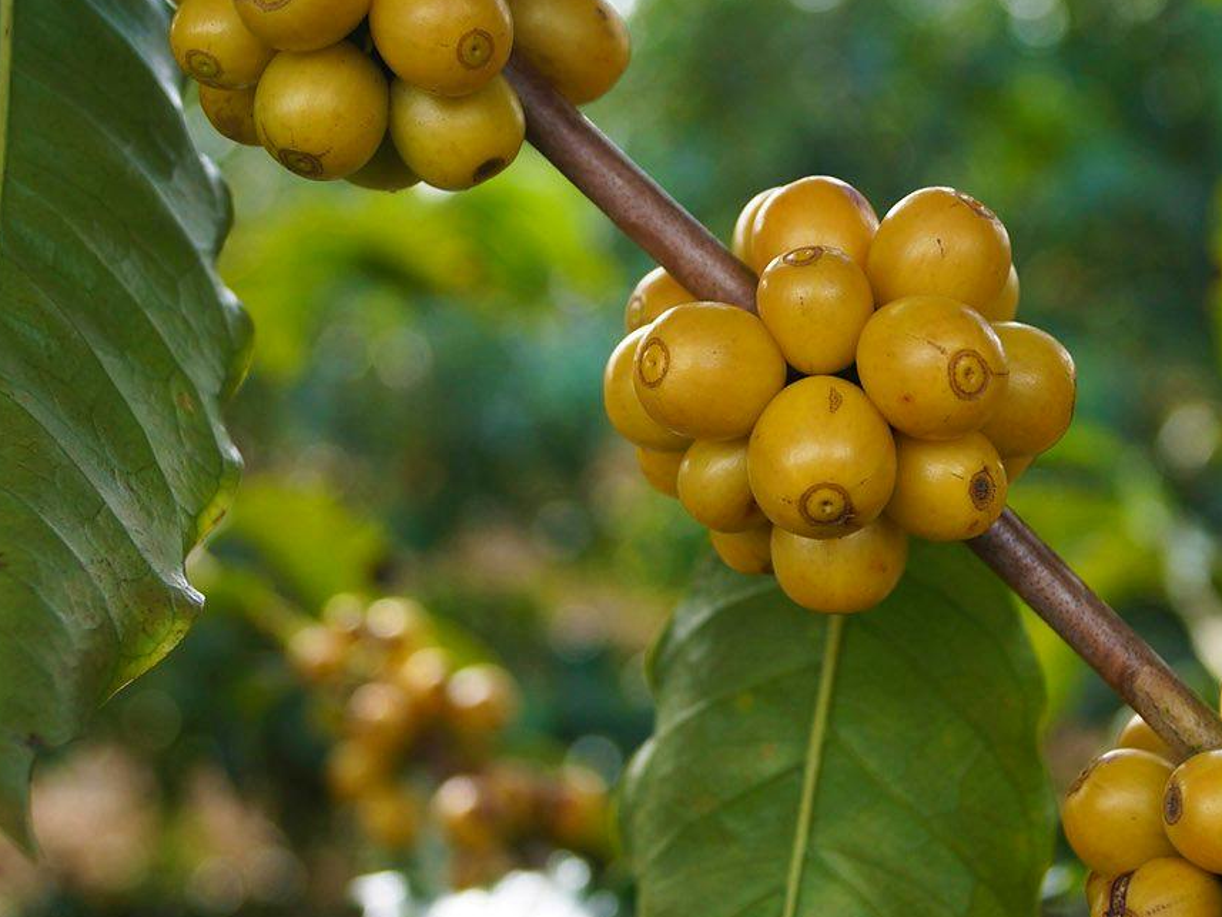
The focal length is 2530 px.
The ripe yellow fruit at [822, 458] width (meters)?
0.012 m
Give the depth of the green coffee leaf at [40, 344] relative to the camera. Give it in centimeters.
21.4 cm
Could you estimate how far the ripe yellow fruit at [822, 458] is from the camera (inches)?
7.9 in
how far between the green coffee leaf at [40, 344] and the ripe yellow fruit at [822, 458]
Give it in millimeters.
68 mm
